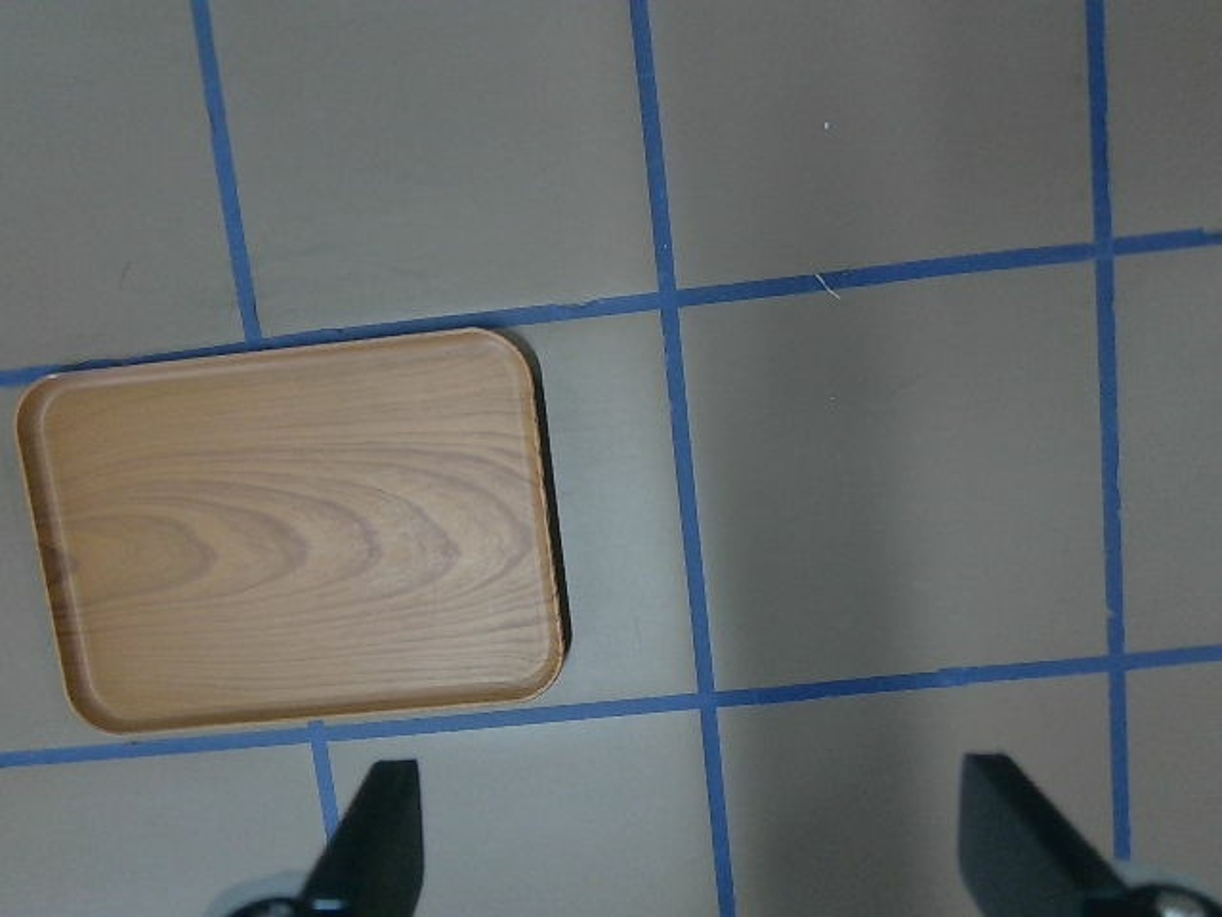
The length of the tray is what?
(A) 12 inches (B) 3 inches (C) 6 inches (D) 26 inches

A

How much is the width of the tray?
(A) 3 inches (B) 9 inches (C) 5 inches (D) 14 inches

B

distance from camera to the tray?
(A) 34 inches (B) 13 inches (C) 55 inches (D) 21 inches

D

